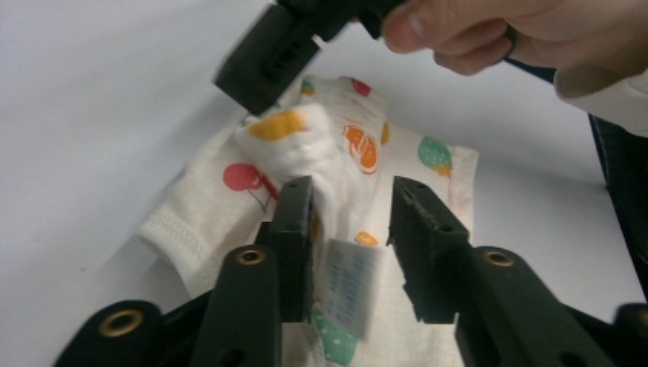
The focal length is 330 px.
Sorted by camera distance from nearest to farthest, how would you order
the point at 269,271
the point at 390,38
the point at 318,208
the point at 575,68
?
the point at 269,271
the point at 318,208
the point at 390,38
the point at 575,68

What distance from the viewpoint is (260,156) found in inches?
4.61

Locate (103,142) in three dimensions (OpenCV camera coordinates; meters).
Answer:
(-0.103, -0.019, 0.154)

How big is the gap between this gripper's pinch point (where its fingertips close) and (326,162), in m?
0.02

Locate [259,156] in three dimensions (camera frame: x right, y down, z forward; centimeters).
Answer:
(-2.3, -1.0, 11.7)

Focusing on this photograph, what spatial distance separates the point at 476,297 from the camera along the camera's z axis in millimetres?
64

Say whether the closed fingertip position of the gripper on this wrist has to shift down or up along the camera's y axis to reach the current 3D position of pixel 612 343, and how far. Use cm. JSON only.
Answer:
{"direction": "down", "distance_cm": 2.1}

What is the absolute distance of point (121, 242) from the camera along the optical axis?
127 mm

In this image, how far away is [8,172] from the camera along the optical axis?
0.13 m

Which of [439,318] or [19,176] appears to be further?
[19,176]

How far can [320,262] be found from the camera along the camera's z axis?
97mm

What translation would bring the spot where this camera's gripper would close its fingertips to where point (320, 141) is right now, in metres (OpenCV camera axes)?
(-0.011, -0.023, 0.006)

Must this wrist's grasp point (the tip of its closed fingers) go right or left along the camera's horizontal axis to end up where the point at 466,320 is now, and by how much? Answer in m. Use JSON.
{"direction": "right", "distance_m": 0.020}

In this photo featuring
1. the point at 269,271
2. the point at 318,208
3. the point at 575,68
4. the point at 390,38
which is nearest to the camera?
the point at 269,271

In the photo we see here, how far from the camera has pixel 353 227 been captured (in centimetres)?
14.5

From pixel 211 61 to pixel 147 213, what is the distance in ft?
0.40

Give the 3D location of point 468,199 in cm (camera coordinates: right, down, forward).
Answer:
(8.8, 1.0, 20.2)

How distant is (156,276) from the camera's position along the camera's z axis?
0.406 feet

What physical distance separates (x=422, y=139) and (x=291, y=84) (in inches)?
4.81

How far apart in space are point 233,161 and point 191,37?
0.15 m

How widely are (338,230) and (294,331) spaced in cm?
3.4

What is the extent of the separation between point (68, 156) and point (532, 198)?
26.7 cm

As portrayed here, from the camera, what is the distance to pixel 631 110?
0.17 m

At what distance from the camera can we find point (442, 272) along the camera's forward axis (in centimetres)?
7.7

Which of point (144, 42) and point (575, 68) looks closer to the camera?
point (575, 68)

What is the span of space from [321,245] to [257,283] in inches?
1.53

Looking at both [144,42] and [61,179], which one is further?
[144,42]
